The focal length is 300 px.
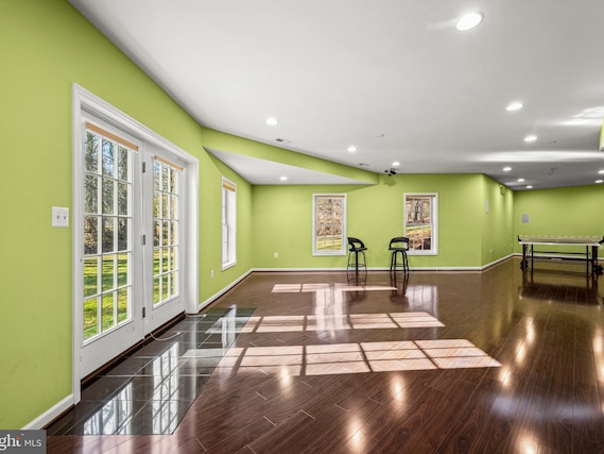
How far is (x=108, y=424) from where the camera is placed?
1.87 m

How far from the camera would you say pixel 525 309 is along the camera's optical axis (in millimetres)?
4162

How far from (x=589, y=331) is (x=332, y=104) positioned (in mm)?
3926

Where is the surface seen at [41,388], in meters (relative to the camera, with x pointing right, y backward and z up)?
(-1.55, -1.84, -0.96)

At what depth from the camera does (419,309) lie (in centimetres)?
427

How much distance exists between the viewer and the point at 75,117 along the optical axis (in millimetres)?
2087

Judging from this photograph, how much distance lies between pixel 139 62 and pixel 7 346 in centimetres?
240

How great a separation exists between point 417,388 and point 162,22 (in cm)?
324

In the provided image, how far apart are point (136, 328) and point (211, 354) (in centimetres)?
84

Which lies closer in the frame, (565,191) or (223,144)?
(223,144)

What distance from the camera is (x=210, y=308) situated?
4464mm

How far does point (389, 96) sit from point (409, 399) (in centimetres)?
296

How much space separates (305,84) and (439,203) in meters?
6.21

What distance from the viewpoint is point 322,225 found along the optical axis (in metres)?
8.12

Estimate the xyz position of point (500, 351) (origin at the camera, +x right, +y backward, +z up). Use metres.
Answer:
(1.91, -2.81, -1.19)

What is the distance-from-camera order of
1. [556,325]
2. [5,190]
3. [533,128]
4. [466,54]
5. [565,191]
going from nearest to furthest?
[5,190], [466,54], [556,325], [533,128], [565,191]

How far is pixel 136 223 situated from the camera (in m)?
3.03

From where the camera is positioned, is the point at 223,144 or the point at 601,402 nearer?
the point at 601,402

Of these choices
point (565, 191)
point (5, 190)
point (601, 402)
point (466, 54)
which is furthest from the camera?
point (565, 191)

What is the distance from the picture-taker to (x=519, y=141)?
4950 millimetres

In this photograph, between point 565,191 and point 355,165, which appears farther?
point 565,191

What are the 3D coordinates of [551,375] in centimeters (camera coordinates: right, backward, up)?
(199, -232, -118)

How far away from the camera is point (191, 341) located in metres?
3.20
